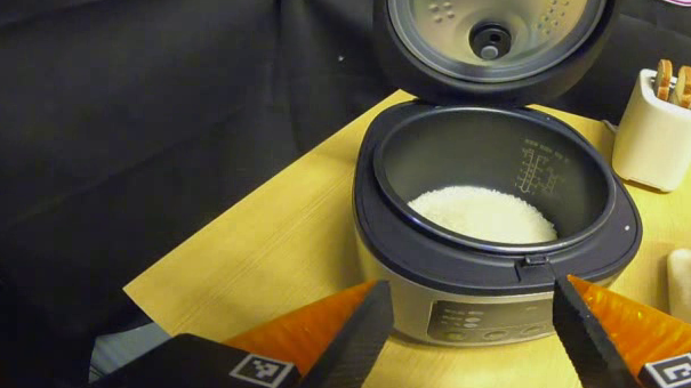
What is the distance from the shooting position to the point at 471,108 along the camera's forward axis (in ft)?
1.112

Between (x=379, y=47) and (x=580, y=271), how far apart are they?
0.905ft

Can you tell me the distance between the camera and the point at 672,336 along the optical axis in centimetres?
7.1

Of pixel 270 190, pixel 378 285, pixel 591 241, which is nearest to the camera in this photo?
pixel 378 285

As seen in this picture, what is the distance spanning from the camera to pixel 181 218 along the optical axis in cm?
91.0

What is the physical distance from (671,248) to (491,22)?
0.416m

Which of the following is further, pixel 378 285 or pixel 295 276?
pixel 295 276

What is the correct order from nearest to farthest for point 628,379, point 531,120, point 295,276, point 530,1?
point 628,379 < point 530,1 < point 531,120 < point 295,276

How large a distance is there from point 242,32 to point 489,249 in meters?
0.837

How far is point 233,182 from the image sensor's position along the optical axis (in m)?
1.015

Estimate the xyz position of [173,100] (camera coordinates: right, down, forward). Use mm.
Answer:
(-410, -204, 750)

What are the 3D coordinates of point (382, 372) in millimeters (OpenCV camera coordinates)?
(16, 184, 297)

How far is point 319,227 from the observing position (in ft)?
1.471

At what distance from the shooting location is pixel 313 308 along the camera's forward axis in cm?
13.6

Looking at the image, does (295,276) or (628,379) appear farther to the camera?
(295,276)

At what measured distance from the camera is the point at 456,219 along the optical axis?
34.2cm

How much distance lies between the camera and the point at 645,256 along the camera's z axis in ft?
1.137

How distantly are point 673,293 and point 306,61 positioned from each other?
949 millimetres

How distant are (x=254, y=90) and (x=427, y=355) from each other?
841mm

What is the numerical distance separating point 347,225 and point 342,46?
605mm

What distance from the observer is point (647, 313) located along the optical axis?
88 mm

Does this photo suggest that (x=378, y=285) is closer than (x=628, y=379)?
No

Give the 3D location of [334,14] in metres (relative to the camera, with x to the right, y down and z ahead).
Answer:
(-0.056, -0.490, 0.807)
